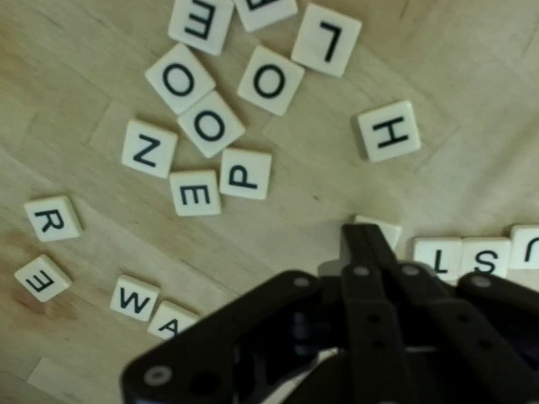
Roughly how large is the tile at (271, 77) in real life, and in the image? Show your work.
Actual size ≈ 1.9 cm
Endpoints: (257, 106), (282, 56)
Size in the image = √((282 − 257)² + (106 − 56)²) = 56 px
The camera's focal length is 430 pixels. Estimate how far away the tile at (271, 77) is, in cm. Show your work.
Distance from the camera = focal length × actual size / size in the image = 430 × 1.9 / 56 = 14.6 cm
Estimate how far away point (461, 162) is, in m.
0.160
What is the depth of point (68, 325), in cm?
20.9
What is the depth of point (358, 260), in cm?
13.7
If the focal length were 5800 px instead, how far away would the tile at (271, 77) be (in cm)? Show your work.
Distance from the camera = focal length × actual size / size in the image = 5800 × 1.9 / 56 = 196.8 cm
